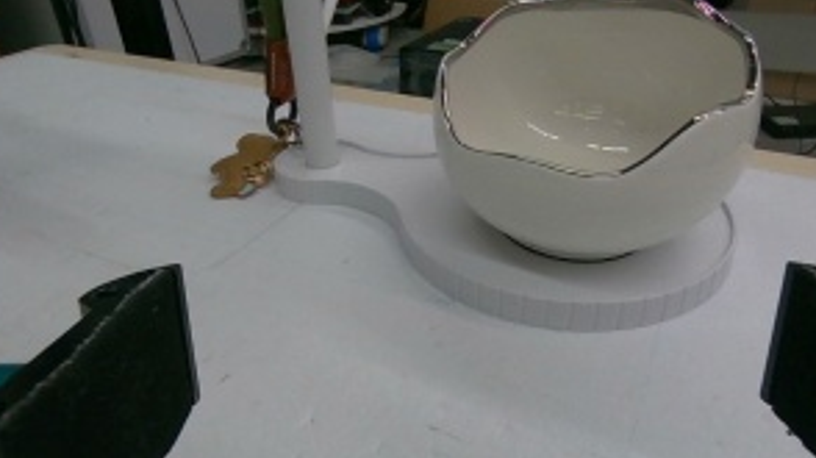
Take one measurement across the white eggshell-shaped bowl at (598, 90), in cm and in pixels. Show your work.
True span ≈ 12.2 cm
Edges: (437, 120), (756, 120)
Span in pixels = 756 - 437 = 319 px
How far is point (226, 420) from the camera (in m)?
0.22
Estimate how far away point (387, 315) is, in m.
0.27
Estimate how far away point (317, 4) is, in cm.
31.3
